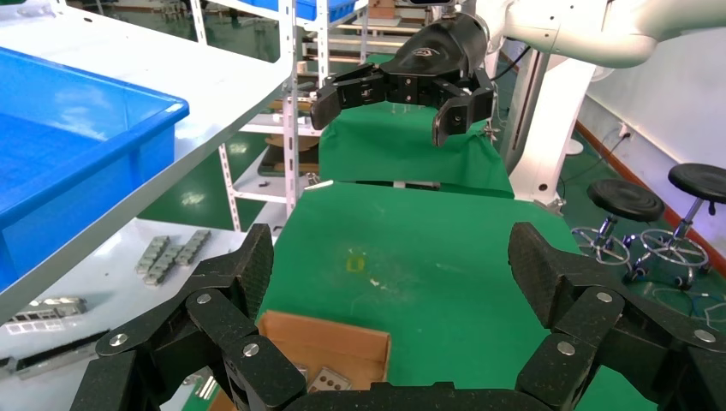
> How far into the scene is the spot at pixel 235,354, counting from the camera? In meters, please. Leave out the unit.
0.08
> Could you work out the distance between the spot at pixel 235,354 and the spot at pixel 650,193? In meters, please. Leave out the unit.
2.50
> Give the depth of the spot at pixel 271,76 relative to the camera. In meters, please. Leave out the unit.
0.65
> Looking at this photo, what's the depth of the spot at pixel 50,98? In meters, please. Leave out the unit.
0.38
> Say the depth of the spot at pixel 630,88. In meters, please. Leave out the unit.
3.05
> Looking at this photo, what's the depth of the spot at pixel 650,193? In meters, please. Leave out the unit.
2.01
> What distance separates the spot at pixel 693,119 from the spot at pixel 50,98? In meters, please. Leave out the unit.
3.34
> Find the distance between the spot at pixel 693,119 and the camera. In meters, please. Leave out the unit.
2.49
